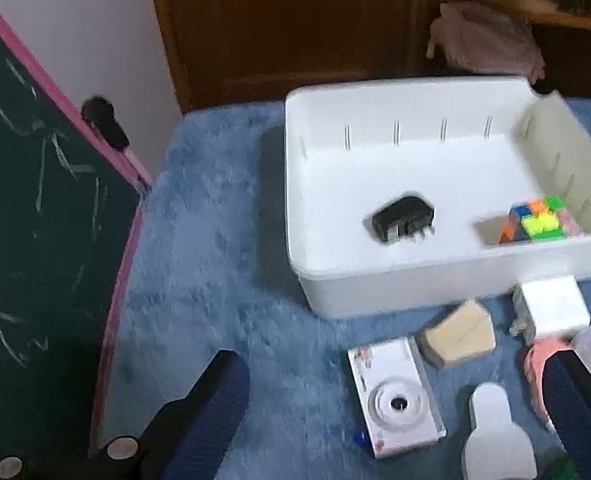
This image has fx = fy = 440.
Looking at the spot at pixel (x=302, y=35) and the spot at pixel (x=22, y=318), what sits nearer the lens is the spot at pixel (x=22, y=318).
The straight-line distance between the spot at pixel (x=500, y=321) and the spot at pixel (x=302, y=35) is 126.5 centimeters.
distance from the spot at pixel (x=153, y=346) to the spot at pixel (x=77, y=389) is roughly 19.6 centimeters
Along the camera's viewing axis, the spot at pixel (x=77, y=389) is 48.2 centimeters out.
